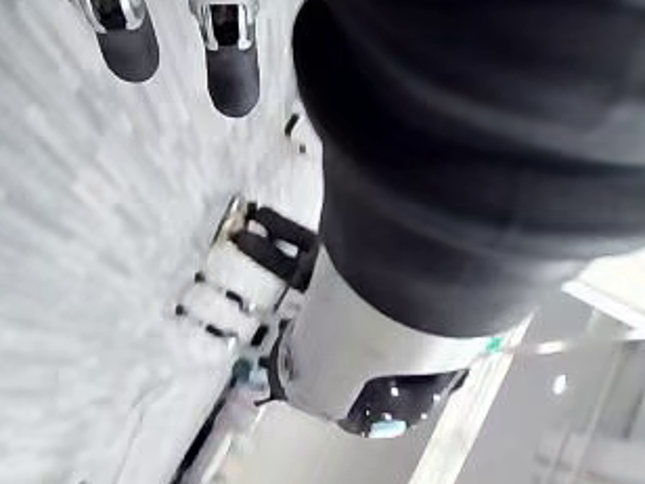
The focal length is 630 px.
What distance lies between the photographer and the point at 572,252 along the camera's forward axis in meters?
0.070

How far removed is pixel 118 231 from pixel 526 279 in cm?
220.7

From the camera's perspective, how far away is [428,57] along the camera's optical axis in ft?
0.188

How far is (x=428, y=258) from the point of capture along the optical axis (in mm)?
85

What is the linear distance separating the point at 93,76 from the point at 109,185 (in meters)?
0.472

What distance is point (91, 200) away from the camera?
185.7cm

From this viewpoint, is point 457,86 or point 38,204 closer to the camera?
point 457,86

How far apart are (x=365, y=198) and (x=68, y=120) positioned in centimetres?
158.9

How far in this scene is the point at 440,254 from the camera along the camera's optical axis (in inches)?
3.26

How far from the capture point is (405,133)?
67 mm

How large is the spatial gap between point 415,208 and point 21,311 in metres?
1.971

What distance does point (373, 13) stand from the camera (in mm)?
59

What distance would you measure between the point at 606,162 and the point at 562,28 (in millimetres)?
17

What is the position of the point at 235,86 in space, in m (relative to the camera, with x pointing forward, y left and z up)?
(0.190, 0.026, 0.048)

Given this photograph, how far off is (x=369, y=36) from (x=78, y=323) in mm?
2388

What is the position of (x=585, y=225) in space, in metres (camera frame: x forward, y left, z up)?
(0.067, -0.028, 0.002)

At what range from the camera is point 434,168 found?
67mm

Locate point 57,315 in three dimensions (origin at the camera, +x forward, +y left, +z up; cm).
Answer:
(205.9, 85.8, -23.8)

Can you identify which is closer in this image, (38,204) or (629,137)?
(629,137)

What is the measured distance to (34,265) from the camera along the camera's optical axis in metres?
1.745
